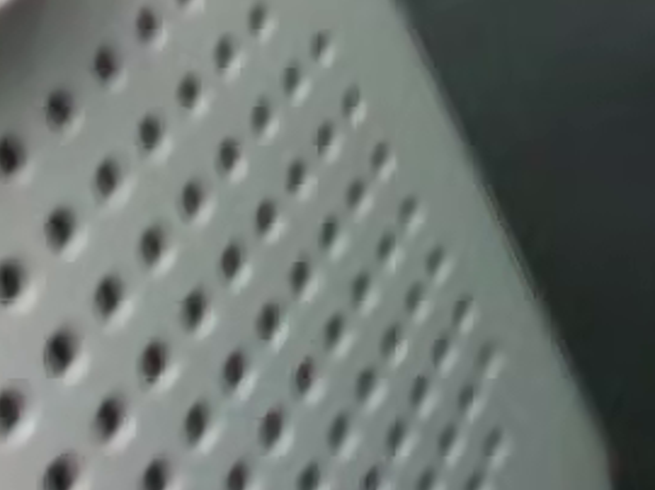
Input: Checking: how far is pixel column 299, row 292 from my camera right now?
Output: 19.2 centimetres
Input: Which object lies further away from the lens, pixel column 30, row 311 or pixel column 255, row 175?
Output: pixel column 255, row 175
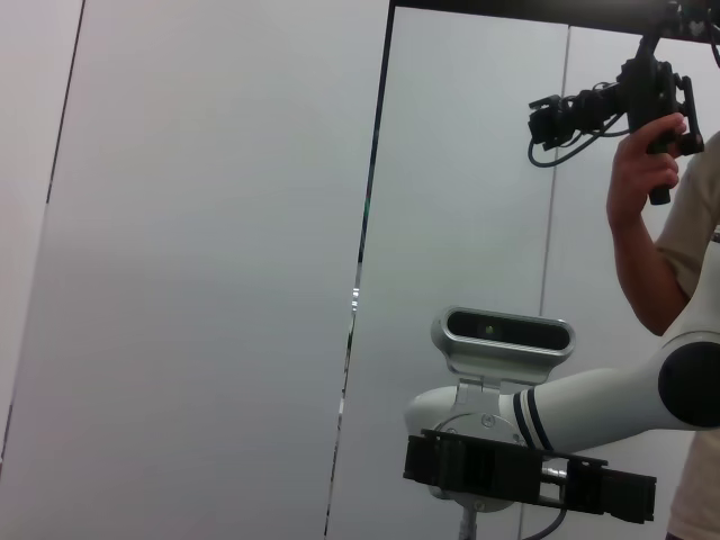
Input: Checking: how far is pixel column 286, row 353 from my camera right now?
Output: 88.1 centimetres
